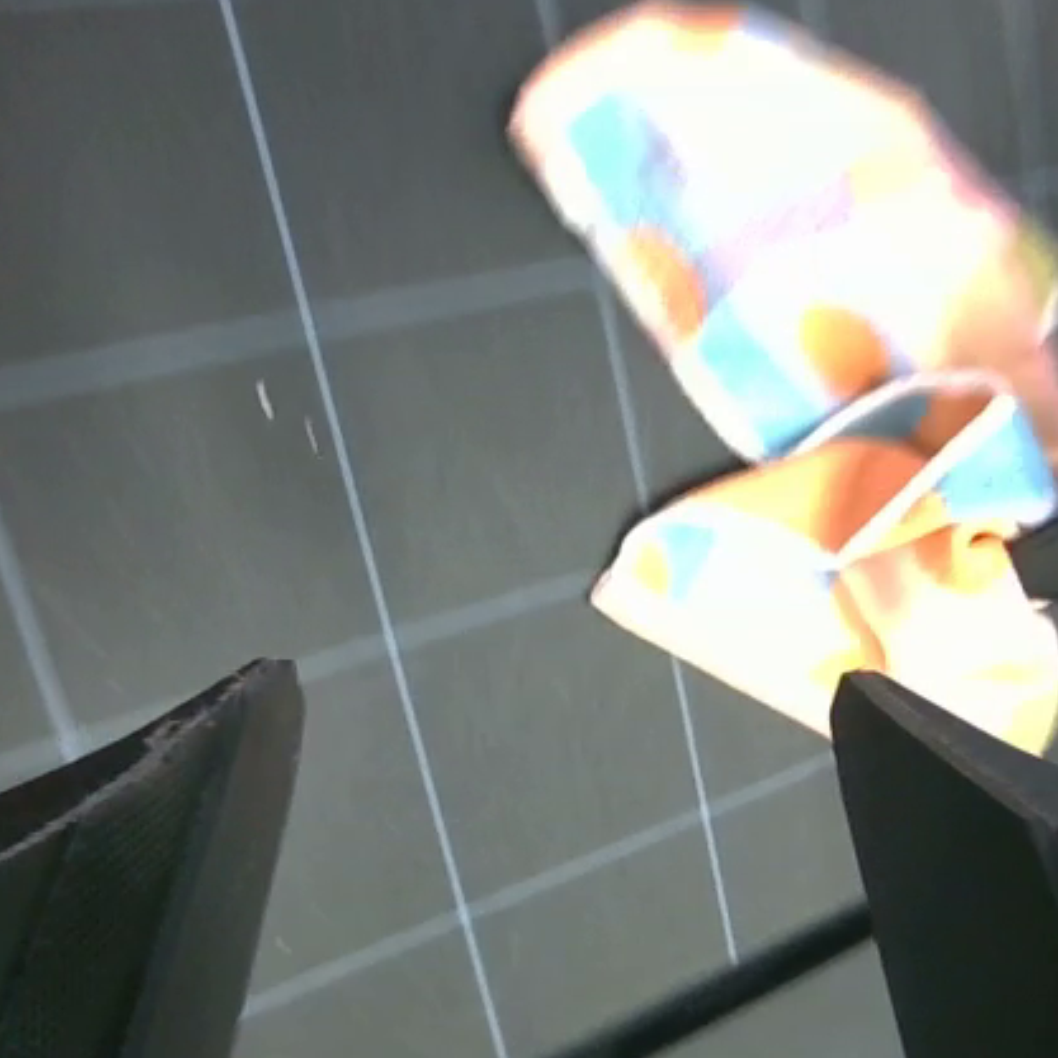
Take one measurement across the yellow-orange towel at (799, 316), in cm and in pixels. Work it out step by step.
Real size ≈ 28.0 cm
Edges: (779, 20), (827, 729)
Size in the image = √((827 − 779)² + (729 − 20)²) = 711 px
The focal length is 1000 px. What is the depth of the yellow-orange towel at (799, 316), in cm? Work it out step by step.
Distance = focal length × real size / size in the image = 1000 × 28.0 / 711 = 39.4 cm
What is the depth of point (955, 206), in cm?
38.9
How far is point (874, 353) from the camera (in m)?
0.387
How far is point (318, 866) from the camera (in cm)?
34.5
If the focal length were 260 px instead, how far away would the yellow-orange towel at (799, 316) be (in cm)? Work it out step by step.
Distance = focal length × real size / size in the image = 260 × 28.0 / 711 = 10.2 cm
